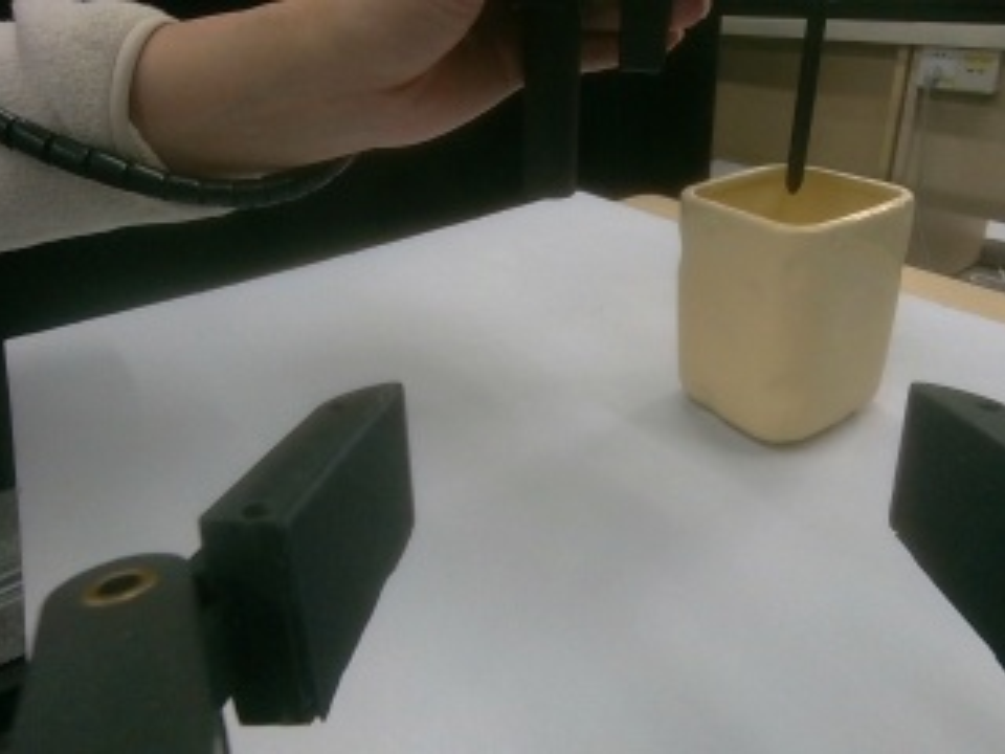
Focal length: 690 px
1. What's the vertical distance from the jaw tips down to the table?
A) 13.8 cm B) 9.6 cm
A
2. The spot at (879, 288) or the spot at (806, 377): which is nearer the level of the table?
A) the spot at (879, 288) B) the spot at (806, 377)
B
